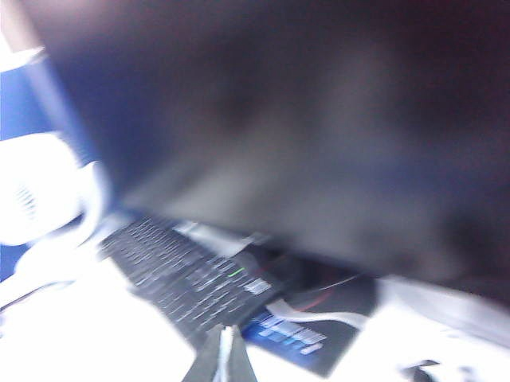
Prompt: What's the along-axis gap between the gripper tips and the dark monitor at pixel (304,120)? Give it in meters.
Response: about 0.258 m

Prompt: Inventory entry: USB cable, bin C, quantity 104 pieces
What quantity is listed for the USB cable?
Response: 104 pieces

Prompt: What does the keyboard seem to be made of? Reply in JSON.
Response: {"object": "keyboard", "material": "plastic"}

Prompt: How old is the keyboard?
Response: Can't tell from the photo.

Prompt: Which way must you shift to be aligned with the dark monitor at pixel (304,120): left or right?
Response: right

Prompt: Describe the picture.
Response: A blurry, tilted view of a bright white desk with a black keyboard, a large dark screen above it, a rounded white object on the left and some cables and blue items near the bottom.

